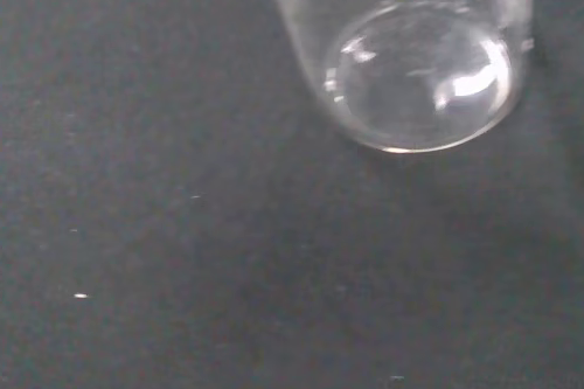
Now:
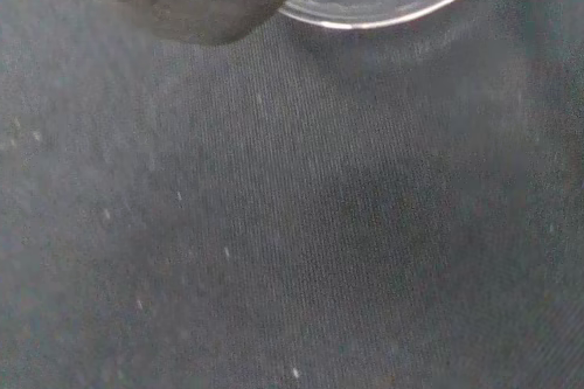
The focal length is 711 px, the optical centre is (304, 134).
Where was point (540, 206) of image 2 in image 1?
[581, 264]
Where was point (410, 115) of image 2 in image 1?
[481, 190]
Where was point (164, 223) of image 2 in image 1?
[293, 268]
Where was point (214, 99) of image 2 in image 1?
[328, 174]
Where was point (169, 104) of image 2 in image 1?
[294, 176]
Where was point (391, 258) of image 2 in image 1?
[468, 300]
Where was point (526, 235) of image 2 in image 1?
[570, 286]
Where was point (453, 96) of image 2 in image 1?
[514, 177]
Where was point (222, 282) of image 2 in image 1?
[340, 313]
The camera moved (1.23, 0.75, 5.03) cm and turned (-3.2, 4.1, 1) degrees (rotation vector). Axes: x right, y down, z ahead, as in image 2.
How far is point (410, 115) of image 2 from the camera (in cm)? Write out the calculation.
Same point in image 1: (481, 190)
Lens distortion: small
Without the rotation = (481, 190) rotated by (3.2, -4.1, -1) degrees = (428, 147)
Disparity in y = 147 - 115 = 32 px
Pixels from centre = 147 - 134 = 13 px
Depth = (focal length * move down - pixels from centre * move ahead) / disparity = (711 * 0.75 - 13 * 5.03) / 32 = (533.25 - 65.39) / 32 = 467.86 / 32 = 14.6 cm
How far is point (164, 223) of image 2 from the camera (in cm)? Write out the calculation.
Same point in image 1: (293, 268)
Lens distortion: small
Without the rotation = (293, 268) rotated by (3.2, -4.1, -1) degrees = (244, 228)
Disparity in x = 244 - 164 = 80 px
Pixels from centre = 244 - 304 = -60 px
Depth = (focal length * move right - pixels from centre * move ahead) / disparity = (711 * 1.23 - (-60) * 5.03) / 80 = (874.53 - (-301.8)) / 80 = 1176.33 / 80 = 14.7 cm
